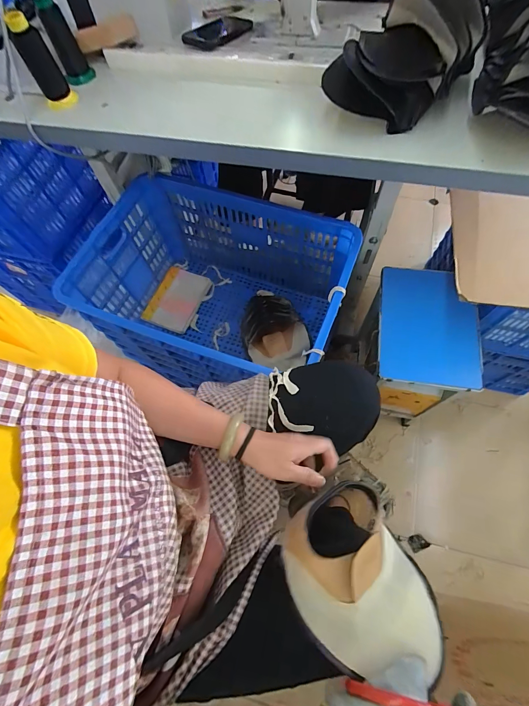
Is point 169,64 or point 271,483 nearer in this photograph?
point 271,483

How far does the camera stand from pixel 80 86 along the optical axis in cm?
68.3

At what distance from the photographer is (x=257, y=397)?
18.55 inches

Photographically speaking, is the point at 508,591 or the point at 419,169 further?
the point at 508,591

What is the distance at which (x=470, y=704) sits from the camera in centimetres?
28.2

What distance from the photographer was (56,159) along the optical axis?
94.5 cm

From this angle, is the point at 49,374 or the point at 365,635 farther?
the point at 365,635

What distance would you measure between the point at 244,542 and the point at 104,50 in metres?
0.980

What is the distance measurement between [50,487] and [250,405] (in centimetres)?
28.5

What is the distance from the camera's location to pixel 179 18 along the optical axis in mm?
673

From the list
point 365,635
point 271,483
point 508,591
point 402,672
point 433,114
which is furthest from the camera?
point 508,591

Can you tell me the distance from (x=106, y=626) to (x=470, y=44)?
0.856 m

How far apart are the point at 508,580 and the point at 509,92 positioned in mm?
1181

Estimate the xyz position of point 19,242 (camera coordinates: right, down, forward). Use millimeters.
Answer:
(-696, -308, 926)

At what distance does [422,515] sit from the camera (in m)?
0.945

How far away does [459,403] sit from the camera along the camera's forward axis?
108.0 centimetres

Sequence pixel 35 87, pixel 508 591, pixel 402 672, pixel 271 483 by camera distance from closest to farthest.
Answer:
pixel 402 672, pixel 271 483, pixel 35 87, pixel 508 591

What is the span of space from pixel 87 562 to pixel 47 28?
2.991ft

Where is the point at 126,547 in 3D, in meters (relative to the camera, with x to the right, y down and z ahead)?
(-0.107, 0.153, 0.235)

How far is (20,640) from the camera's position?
6.41 inches

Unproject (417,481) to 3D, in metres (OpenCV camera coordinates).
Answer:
(0.522, 0.442, 0.998)

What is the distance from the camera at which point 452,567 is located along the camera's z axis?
0.854 metres

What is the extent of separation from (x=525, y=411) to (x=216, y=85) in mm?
1331
